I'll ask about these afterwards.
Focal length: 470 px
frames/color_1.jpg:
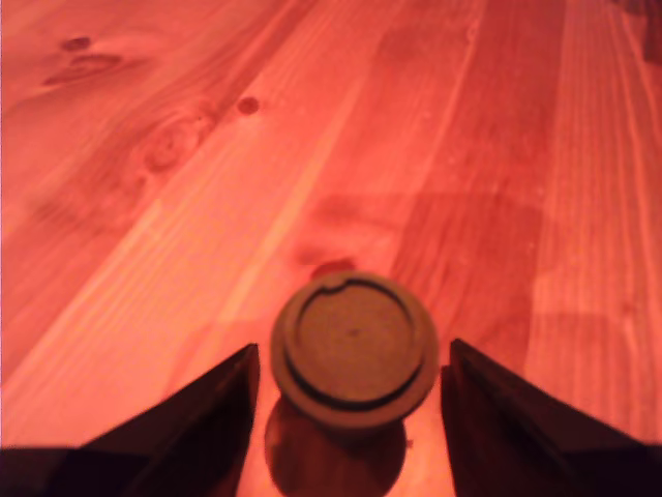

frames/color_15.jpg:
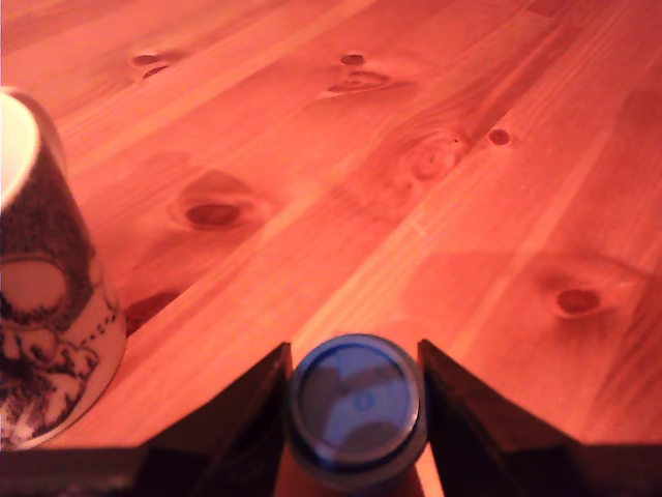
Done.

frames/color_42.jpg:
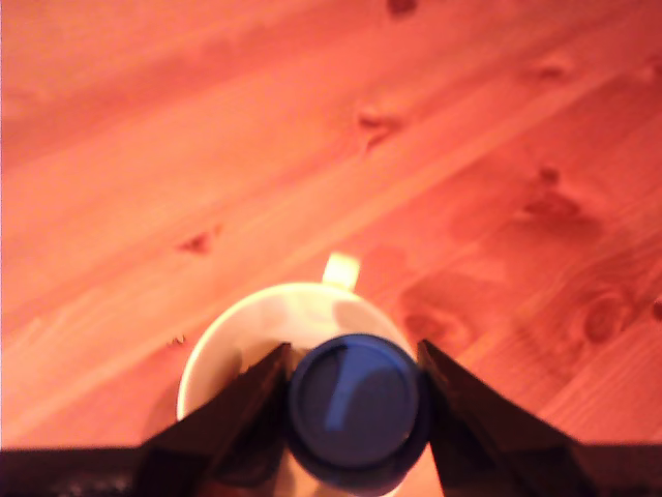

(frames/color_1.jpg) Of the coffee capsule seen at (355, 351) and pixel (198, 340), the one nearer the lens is the coffee capsule seen at (355, 351).
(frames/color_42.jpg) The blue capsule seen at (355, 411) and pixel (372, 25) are 34.7 cm apart.
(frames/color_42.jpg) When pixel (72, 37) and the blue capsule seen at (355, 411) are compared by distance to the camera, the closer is the blue capsule seen at (355, 411).
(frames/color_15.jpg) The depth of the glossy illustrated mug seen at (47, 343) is 12.2 cm.
